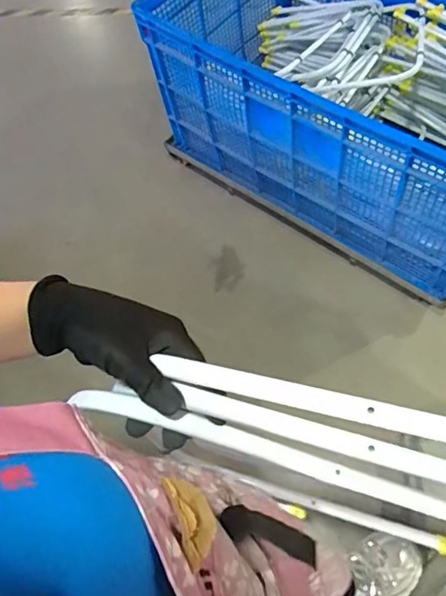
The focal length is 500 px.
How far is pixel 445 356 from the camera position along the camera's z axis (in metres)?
1.392

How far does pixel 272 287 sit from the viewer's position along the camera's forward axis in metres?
1.619

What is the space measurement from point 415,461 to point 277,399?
0.358ft

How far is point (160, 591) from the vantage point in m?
0.231

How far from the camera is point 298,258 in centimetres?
159.9

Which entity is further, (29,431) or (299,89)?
(299,89)

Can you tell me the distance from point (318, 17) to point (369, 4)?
23.1 centimetres

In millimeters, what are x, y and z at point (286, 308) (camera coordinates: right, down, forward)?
(213, 29, 1668)

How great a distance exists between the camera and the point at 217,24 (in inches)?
62.12

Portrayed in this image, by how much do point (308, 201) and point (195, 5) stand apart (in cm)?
68.3

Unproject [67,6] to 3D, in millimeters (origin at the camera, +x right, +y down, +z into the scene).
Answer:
(-780, -1465, 2460)

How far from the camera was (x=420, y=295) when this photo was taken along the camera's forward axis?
1.468 metres

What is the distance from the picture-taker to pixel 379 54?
1397 millimetres

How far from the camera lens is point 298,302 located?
1.653 meters

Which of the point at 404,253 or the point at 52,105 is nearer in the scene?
the point at 404,253

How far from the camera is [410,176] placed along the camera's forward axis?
3.548 feet

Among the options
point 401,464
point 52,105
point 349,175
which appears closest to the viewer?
point 401,464

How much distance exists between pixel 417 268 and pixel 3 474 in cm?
133.8

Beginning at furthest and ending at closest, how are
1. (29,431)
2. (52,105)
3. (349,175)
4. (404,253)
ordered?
(52,105) → (404,253) → (349,175) → (29,431)

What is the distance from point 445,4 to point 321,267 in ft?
2.834

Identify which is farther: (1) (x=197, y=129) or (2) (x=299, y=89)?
(1) (x=197, y=129)

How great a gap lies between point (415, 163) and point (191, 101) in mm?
750

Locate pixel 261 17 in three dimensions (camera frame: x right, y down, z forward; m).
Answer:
(0.136, -1.015, 1.705)
